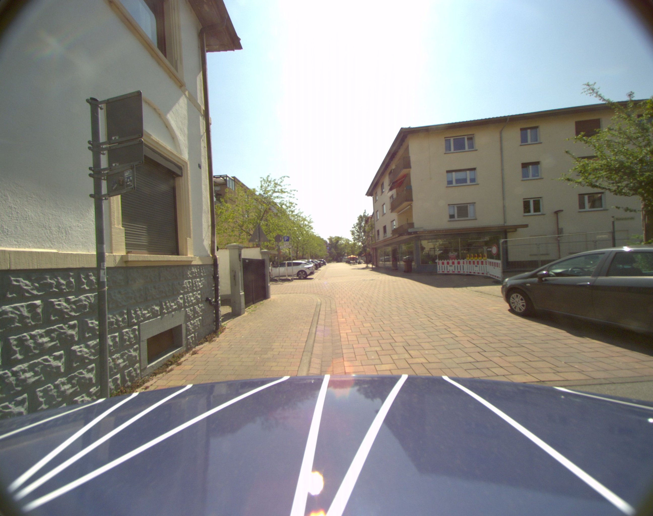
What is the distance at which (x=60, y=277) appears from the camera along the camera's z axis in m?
2.08

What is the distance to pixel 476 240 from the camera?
22069mm

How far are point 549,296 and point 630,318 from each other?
119cm

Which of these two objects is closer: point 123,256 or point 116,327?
point 116,327

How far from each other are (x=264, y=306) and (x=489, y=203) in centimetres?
1962

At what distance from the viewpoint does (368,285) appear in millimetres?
12906

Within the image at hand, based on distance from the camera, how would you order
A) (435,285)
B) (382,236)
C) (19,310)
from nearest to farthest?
(19,310)
(435,285)
(382,236)

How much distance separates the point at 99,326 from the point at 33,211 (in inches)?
47.0

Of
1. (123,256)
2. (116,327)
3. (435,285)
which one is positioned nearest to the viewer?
(116,327)

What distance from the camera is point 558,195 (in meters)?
17.9

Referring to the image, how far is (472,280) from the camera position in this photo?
13.2m

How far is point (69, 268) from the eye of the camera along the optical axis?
86.5 inches

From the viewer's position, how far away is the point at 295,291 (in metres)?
12.2

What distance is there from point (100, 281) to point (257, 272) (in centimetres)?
598

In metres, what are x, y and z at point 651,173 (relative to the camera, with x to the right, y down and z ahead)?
(7.24, -1.94, 5.13)

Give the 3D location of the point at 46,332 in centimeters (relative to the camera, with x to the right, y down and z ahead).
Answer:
(-240, 61, 196)

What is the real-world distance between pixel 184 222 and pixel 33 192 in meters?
2.02

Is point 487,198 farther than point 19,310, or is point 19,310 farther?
point 487,198

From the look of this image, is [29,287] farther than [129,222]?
No

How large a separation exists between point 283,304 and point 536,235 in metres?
20.9

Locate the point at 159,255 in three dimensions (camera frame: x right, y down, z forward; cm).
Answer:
(-262, -8, 357)

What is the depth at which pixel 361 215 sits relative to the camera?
3677 centimetres

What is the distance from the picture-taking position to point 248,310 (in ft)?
23.4
